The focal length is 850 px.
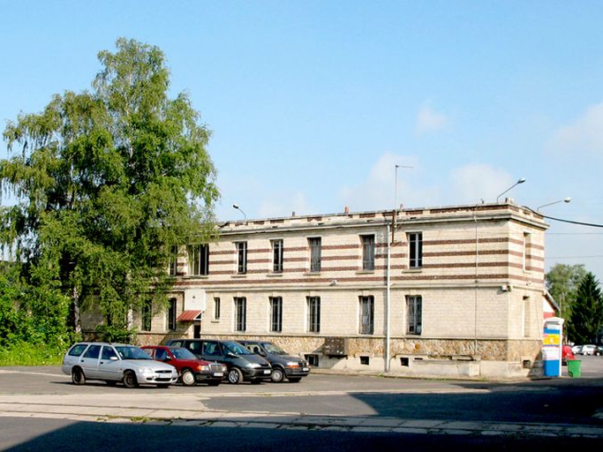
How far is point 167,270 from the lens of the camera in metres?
53.3

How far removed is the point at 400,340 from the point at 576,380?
8.88m

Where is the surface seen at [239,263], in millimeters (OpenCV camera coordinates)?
(-3724, 2262, 51408)

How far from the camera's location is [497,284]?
4168cm

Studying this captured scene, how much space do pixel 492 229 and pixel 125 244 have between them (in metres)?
20.5

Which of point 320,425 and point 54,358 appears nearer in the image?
point 320,425

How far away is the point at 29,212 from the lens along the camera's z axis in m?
49.7

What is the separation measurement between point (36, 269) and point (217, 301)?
35.5 ft

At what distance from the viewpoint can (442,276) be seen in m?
43.4

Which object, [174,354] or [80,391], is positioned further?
[174,354]

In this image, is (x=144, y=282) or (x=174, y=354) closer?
(x=174, y=354)

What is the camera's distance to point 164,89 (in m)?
50.4

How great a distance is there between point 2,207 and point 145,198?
8.85 metres

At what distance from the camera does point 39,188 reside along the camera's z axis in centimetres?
4913

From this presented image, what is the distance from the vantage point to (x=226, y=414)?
64.2ft

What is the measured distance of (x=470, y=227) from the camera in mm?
42777

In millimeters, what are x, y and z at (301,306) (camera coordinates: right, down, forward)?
(1, 4576, 48312)

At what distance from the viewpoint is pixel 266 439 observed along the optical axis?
1514cm

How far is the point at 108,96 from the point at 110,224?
7860mm

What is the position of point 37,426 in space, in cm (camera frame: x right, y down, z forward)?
(-516, 393, 1667)

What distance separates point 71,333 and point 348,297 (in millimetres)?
17037

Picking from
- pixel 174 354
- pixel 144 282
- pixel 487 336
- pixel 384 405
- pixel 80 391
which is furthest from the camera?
pixel 144 282

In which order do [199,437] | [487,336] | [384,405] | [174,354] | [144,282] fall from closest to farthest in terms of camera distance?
[199,437] → [384,405] → [174,354] → [487,336] → [144,282]
